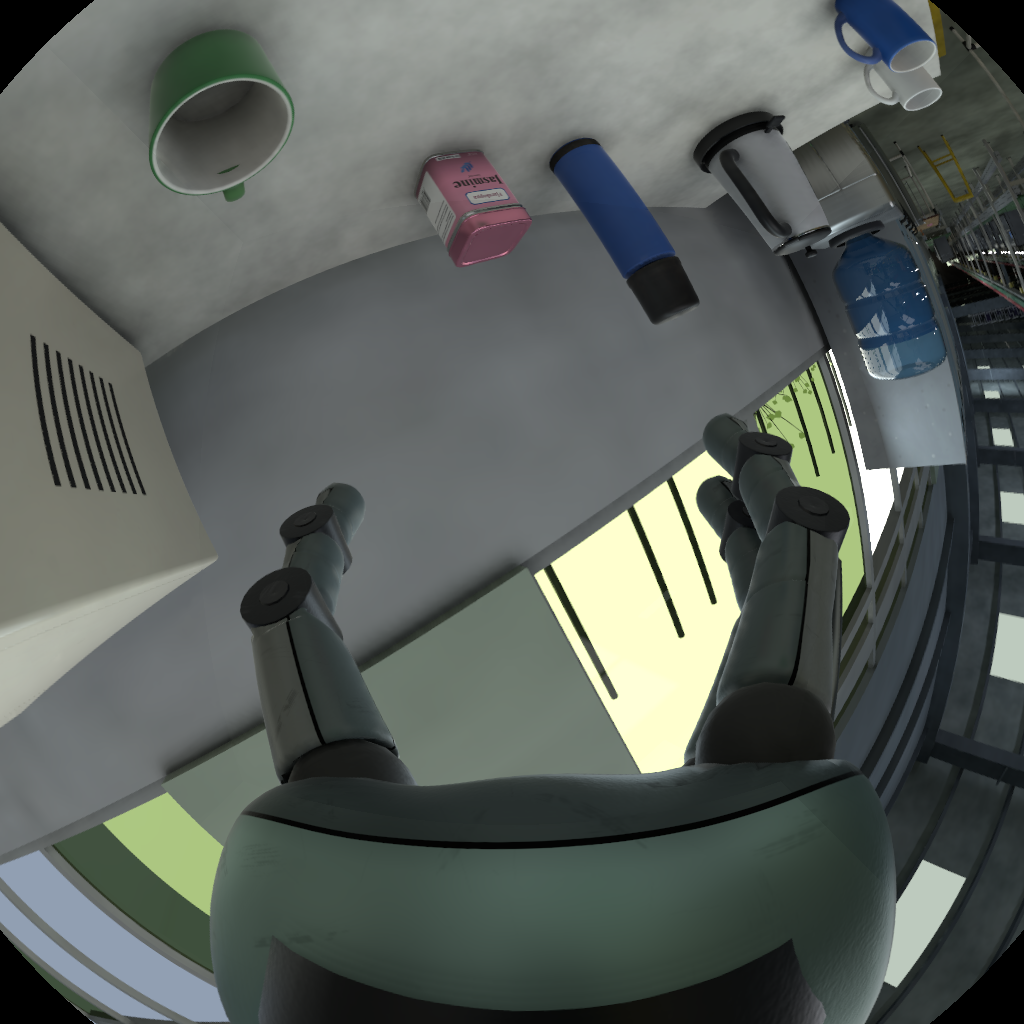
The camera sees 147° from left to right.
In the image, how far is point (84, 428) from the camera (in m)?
0.150

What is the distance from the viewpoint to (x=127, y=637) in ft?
1.230

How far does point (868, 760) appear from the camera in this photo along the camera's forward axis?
4.938 ft

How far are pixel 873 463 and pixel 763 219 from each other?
1.280m

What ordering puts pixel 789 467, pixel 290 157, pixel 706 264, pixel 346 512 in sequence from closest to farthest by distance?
pixel 789 467
pixel 346 512
pixel 290 157
pixel 706 264

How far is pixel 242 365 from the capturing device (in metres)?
0.452

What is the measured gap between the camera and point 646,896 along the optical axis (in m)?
0.018

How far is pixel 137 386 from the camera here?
0.831 ft

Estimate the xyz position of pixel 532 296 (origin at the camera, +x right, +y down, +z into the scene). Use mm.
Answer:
(35, -373, 620)

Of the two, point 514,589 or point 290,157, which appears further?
point 514,589

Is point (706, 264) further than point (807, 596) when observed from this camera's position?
Yes

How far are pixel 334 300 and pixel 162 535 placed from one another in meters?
0.435

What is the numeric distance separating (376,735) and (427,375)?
56.4 centimetres

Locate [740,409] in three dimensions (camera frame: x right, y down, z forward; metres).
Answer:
(0.545, -0.244, 0.822)

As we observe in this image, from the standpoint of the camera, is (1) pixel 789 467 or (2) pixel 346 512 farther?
(2) pixel 346 512

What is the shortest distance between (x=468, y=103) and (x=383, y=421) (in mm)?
419

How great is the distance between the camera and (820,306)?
983 mm

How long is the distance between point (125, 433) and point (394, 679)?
44.5 centimetres

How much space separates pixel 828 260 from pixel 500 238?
132.9 centimetres

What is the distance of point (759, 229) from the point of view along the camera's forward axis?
442 mm

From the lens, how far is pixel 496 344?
23.46 inches

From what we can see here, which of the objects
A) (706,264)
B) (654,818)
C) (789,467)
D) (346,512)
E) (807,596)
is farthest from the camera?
(706,264)

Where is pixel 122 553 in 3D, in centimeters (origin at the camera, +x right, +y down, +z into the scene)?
(-24.0, 2.6, 16.1)
